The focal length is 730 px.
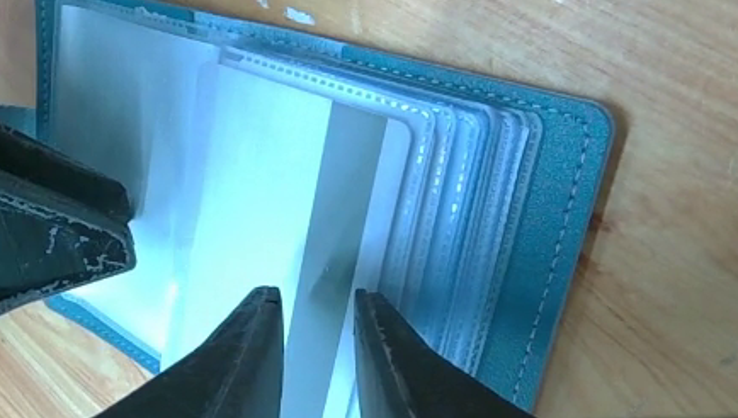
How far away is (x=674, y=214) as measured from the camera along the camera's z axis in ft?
0.43

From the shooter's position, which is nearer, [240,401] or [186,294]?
[240,401]

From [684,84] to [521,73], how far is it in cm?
2.9

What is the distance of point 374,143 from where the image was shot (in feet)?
0.47

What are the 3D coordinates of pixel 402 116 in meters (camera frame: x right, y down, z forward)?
(0.006, -0.018, 0.141)

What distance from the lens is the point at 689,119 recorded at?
0.13 m

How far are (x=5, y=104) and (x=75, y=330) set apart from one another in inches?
3.05

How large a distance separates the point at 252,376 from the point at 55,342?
0.17m

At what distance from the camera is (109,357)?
22.6cm

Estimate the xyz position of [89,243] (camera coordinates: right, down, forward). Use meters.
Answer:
(-0.068, 0.008, 0.174)

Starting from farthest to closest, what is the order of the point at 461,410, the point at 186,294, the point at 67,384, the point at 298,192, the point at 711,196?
the point at 67,384 → the point at 186,294 → the point at 298,192 → the point at 711,196 → the point at 461,410

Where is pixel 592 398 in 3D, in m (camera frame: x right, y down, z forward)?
(0.044, 0.037, 0.145)

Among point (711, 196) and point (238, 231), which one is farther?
point (238, 231)

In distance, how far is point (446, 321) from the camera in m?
0.15

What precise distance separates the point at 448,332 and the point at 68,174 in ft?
0.35

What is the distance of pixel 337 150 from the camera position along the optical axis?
0.15 metres

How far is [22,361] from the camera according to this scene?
0.25 m

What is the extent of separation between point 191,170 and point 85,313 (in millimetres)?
76

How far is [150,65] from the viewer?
0.18 m

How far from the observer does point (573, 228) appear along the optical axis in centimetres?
13.7

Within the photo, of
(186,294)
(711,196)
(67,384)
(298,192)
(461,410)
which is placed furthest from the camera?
(67,384)

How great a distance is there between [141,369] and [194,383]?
5.41 inches

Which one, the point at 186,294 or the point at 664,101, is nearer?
the point at 664,101
